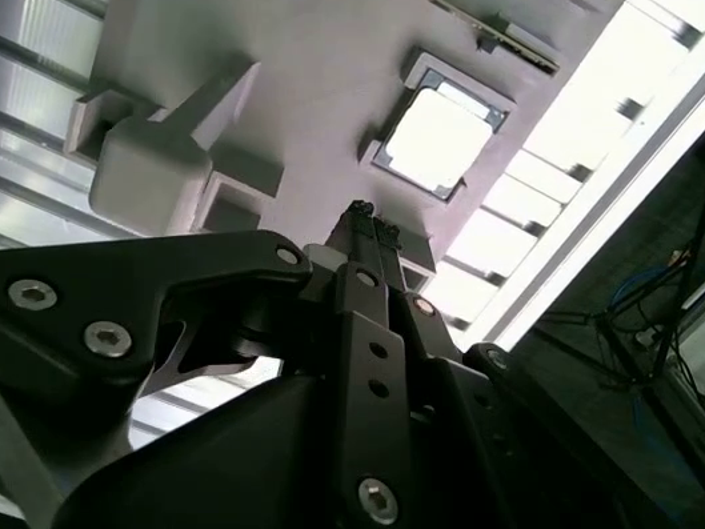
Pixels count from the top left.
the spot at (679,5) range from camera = 26.1cm
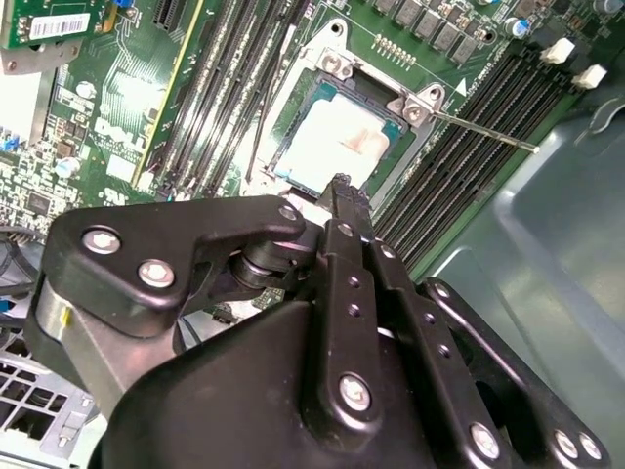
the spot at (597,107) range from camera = 17.8cm
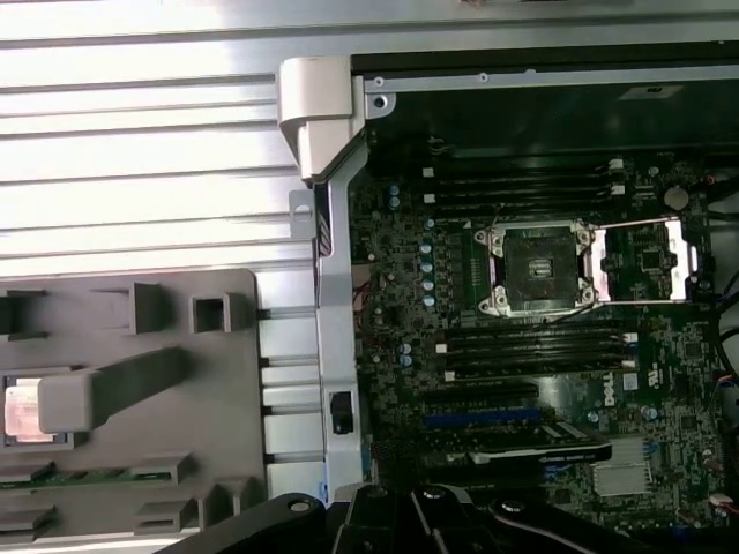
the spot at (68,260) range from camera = 37.9cm
